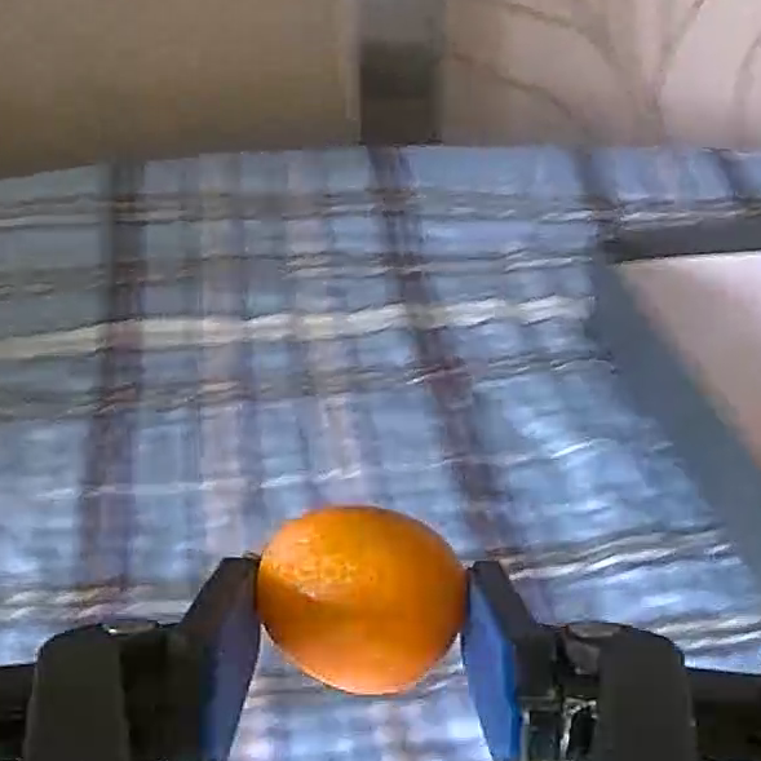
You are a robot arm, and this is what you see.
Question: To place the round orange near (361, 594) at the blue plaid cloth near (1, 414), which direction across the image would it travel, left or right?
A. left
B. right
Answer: A

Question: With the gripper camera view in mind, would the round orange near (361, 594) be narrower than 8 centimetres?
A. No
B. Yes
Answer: B

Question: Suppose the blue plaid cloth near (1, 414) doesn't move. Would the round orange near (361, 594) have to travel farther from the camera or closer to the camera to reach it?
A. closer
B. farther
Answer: B

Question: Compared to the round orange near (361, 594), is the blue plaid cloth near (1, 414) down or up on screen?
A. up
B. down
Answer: A

